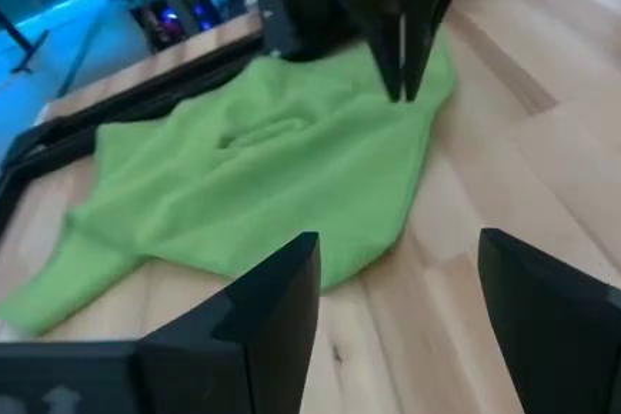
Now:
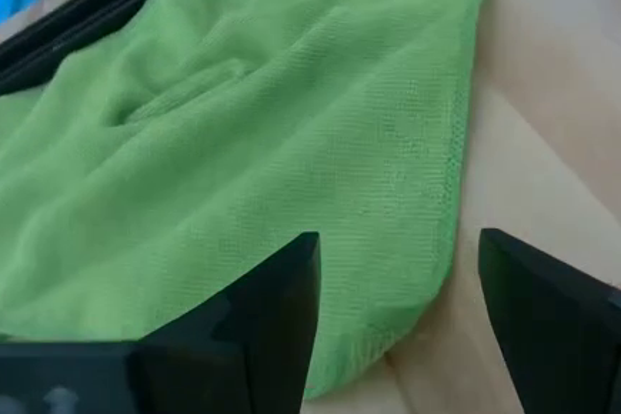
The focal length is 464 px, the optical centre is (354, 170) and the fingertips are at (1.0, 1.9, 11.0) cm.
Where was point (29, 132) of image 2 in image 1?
[156, 146]
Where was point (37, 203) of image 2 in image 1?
[168, 189]
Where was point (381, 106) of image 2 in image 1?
[378, 155]
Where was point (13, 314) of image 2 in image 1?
[150, 248]
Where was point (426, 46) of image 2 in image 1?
[407, 124]
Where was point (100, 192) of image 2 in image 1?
[212, 185]
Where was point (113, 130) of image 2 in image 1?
[220, 151]
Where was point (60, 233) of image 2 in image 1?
[183, 206]
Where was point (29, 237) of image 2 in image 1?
[163, 206]
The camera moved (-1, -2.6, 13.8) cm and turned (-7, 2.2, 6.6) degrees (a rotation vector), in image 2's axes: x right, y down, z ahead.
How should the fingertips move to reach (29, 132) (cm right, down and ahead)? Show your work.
In image 1: (156, 146)
Lens distortion: small
With the camera's turn undone = (156, 146) rotated by (7, -2.2, -6.6) degrees = (127, 113)
Disparity in x = 127 - 29 = 98 px
Pixels from centre = 127 - 354 = -227 px
Depth = (focal length * move right - pixels from centre * move ahead) / disparity = (464 * (-1) - (-227) * 13.8) / 98 = (-464 - (-3132.6)) / 98 = 2668.6 / 98 = 27.2 cm
Right of the camera ≈ -19.3 cm
Down from the camera ≈ -2.3 cm
Offset = (right, down, depth) - fingertips = (-19.3, -2.3, 27.2) - (1.0, 1.9, 11.0) = (-20.3, -4.2, 16.2) cm
Between the fingers? no
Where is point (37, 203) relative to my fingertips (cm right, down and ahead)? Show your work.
In image 1: (168, 189)
Lens distortion: small
With the camera's turn undone = (168, 189) rotated by (7, -2.2, -6.6) degrees = (147, 155)
Disparity in x = 147 - 37 = 110 px
Pixels from centre = 147 - 354 = -207 px
Depth = (focal length * move right - pixels from centre * move ahead) / disparity = (464 * (-1) - (-207) * 13.8) / 110 = (-464 - (-2856.6)) / 110 = 2392.6 / 110 = 21.8 cm
Right of the camera = (x - centre x) * depth / focal length = (37 - 354) * 21.8 / 464 = -14.9 cm
Down from the camera = (y - centre y) * depth / focal length = (203 - 170) * 21.8 / 464 = 1.6 cm
Offset = (right, down, depth) - fingertips = (-14.9, 1.6, 21.8) - (1.0, 1.9, 11.0) = (-15.9, -0.3, 10.8) cm
Between the fingers? no
